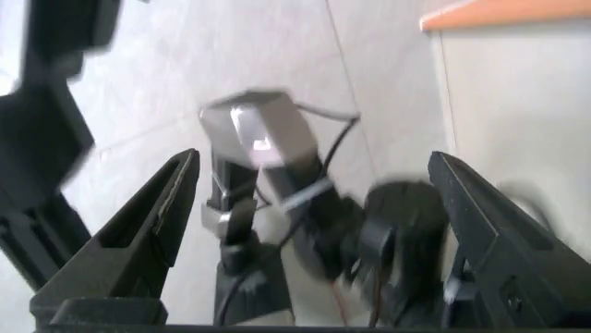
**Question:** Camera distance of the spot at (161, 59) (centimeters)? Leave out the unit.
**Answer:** 65.1

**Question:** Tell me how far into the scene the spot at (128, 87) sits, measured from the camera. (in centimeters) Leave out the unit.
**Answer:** 65.2

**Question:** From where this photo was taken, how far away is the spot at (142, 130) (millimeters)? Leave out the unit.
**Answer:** 684

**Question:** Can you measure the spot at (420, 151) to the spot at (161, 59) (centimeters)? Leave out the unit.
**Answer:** 67.3

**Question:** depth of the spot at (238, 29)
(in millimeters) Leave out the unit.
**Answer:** 665

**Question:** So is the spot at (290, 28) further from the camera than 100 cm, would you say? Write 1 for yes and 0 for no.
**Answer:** 0

